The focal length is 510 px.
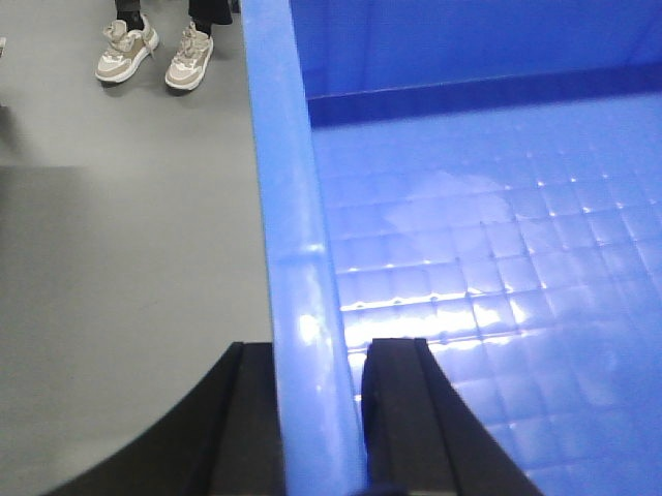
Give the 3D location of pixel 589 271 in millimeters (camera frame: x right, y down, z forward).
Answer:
(154, 27, 291)

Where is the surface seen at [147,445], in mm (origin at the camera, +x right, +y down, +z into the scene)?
(-25, 32, 75)

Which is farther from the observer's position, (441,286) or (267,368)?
(441,286)

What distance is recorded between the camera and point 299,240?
0.131 m

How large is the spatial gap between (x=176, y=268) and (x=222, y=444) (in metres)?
1.298

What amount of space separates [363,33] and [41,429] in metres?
1.203

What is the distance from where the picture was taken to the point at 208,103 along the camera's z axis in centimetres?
171.1

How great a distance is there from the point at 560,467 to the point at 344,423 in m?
0.180

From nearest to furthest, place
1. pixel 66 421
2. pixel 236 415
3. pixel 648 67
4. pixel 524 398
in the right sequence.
pixel 236 415
pixel 524 398
pixel 648 67
pixel 66 421

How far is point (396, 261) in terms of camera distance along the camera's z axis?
28.8 centimetres

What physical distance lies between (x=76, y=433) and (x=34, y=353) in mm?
217

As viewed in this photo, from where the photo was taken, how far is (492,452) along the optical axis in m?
0.077

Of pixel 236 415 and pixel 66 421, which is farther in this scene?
pixel 66 421

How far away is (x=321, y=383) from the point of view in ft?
0.343

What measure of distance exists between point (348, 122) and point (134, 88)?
1.557 meters

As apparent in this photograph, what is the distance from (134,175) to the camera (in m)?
1.468

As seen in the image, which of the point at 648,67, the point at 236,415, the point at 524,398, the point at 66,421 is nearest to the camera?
the point at 236,415

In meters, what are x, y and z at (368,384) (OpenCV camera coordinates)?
(0.010, 0.031, 0.100)

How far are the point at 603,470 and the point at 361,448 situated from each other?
192 millimetres

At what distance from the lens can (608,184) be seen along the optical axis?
1.049 feet

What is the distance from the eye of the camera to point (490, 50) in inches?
13.56

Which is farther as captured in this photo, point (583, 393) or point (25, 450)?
point (25, 450)

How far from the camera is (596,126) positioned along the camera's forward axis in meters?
0.336
